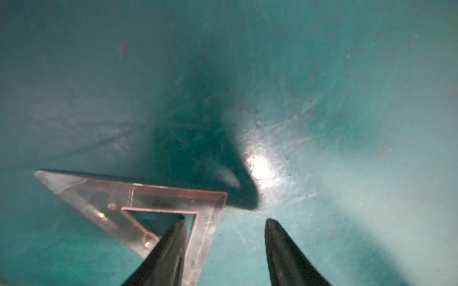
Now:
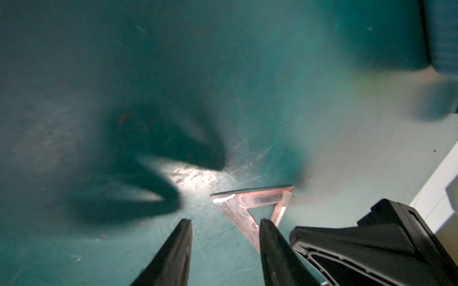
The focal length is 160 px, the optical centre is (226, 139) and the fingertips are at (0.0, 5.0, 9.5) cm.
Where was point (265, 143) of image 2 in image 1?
[314, 85]
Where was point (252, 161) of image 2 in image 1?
[296, 114]
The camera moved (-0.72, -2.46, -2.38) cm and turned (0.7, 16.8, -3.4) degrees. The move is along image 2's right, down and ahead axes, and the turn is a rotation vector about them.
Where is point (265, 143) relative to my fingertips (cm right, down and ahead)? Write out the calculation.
Match in image 1: (314, 85)
Lens distortion: small
With the camera's turn undone = (314, 85) rotated by (-0.7, -16.8, 3.4) degrees = (262, 96)
Shift in y = 96 − 143 = -47 px
Pixels from centre = 96 − 139 = -43 px
Depth = (focal length × move down − pixels from centre × move ahead) ÷ shift = (160 × (-2.46) − (-43) × (-2.38)) ÷ (-47) = (-393.6 − 102.34) ÷ (-47) = -495.94 ÷ (-47) = 10.6 cm
Right of the camera = (x − centre x) × depth ÷ focal length = (265 − 226) × 10.6 ÷ 160 = 2.6 cm
Down from the camera = (y − centre y) × depth ÷ focal length = (143 − 139) × 10.6 ÷ 160 = 0.3 cm
From the fingertips = (right, down, depth) − fingertips = (2.6, 0.3, 10.6) − (0.0, 5.0, 9.5) = (2.6, -4.7, 1.1) cm
Between the fingers? no
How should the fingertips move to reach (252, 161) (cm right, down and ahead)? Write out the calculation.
Match in image 1: (296, 114)
Lens distortion: small
With the camera's turn undone = (296, 114) rotated by (-0.7, -16.8, 3.4) degrees = (246, 120)
Shift in y = 120 − 161 = -41 px
Pixels from centre = 120 − 139 = -19 px
Depth = (focal length × move down − pixels from centre × move ahead) ÷ shift = (160 × (-2.46) − (-19) × (-2.38)) ÷ (-41) = (-393.6 − 45.22) ÷ (-41) = -438.82 ÷ (-41) = 10.7 cm
Right of the camera = (x − centre x) × depth ÷ focal length = (252 − 226) × 10.7 ÷ 160 = 1.7 cm
Down from the camera = (y − centre y) × depth ÷ focal length = (161 − 139) × 10.7 ÷ 160 = 1.5 cm
From the fingertips = (right, down, depth) − fingertips = (1.7, 1.5, 10.7) − (0.0, 5.0, 9.5) = (1.7, -3.5, 1.2) cm
Between the fingers? no
